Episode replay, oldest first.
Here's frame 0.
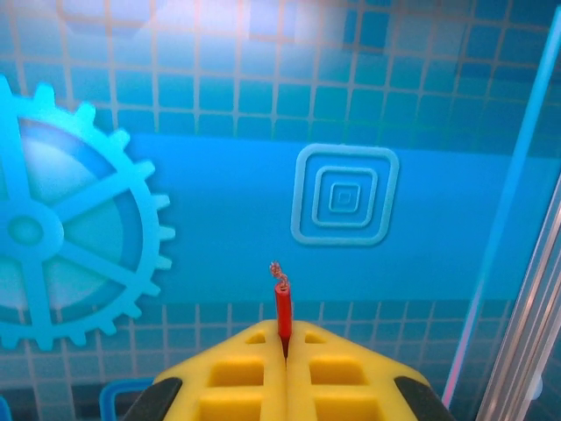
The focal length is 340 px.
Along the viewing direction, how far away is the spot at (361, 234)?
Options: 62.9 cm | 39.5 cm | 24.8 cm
39.5 cm
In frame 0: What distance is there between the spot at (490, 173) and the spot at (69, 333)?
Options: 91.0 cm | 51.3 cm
51.3 cm
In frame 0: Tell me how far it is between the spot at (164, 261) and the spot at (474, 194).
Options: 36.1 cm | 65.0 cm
36.1 cm
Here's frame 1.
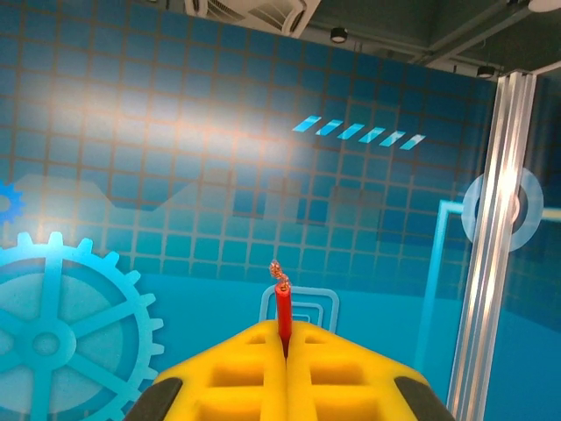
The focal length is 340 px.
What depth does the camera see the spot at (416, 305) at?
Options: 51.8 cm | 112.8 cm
51.8 cm
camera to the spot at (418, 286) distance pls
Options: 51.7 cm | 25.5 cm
51.7 cm
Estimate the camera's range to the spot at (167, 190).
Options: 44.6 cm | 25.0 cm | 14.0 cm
44.6 cm
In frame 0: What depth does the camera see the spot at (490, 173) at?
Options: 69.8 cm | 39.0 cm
39.0 cm
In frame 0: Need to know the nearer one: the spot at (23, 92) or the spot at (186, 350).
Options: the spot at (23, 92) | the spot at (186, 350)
the spot at (23, 92)
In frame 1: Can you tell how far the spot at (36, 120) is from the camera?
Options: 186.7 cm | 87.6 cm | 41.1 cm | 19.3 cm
41.1 cm
